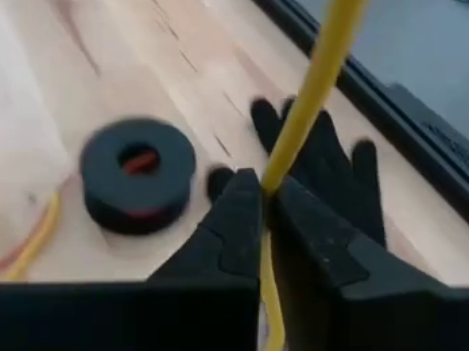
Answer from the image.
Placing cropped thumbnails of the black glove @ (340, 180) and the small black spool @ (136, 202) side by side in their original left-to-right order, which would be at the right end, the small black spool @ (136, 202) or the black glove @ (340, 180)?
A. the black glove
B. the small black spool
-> A
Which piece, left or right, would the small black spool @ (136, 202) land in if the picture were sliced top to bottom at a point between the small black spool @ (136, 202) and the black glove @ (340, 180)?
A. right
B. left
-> B
